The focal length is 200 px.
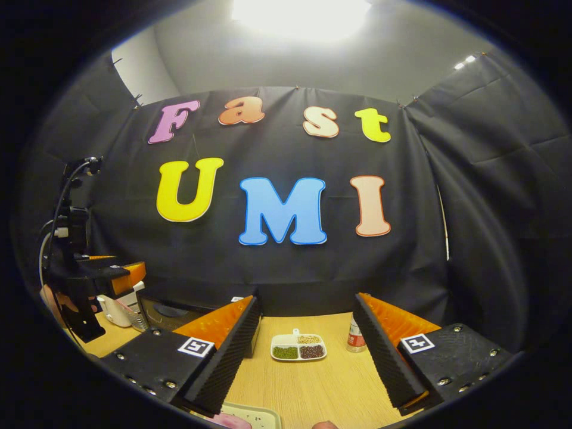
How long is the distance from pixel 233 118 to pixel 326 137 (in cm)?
46.8

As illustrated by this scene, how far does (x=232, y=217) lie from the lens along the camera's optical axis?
2.339 ft

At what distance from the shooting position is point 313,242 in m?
0.697

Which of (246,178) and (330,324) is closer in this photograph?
(330,324)

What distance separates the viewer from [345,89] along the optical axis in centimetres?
92.6

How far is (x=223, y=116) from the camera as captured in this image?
0.813 m

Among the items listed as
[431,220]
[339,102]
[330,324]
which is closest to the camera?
[330,324]

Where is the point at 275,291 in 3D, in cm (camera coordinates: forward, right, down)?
(67.2, -4.5, 33.2)

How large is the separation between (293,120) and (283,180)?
37.0cm

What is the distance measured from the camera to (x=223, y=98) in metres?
0.849

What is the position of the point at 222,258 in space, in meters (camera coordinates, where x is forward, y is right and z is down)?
(0.687, -0.246, 0.188)

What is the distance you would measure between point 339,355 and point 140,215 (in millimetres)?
992

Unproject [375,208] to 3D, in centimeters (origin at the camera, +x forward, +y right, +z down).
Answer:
(73.6, 37.2, -3.1)

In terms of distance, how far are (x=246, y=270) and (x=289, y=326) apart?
0.287 meters

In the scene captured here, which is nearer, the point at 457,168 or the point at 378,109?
the point at 457,168

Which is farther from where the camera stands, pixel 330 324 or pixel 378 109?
pixel 378 109

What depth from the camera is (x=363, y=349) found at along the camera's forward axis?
1.197ft

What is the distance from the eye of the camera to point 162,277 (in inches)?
26.29

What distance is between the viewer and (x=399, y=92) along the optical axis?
944mm

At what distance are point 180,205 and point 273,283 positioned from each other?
0.522m

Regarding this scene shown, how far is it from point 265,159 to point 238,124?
0.272 metres

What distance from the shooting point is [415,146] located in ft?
2.620

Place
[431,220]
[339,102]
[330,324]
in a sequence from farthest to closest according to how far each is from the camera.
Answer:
1. [339,102]
2. [431,220]
3. [330,324]
